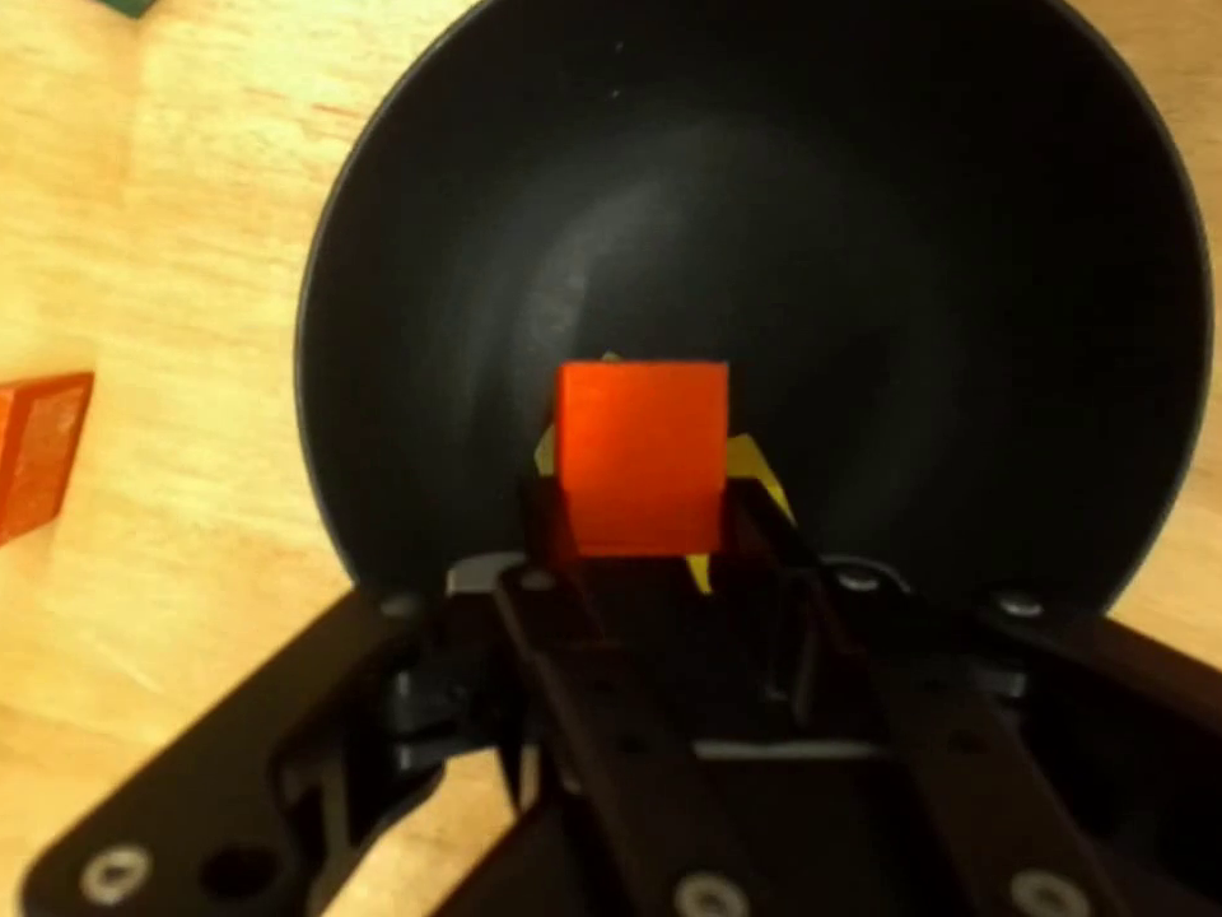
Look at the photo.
Grasp planning: width of the red block @ column 643, row 412? No need to be exact. Tell me briefly.
The physical width of the red block @ column 643, row 412 comes out to 3 centimeters.
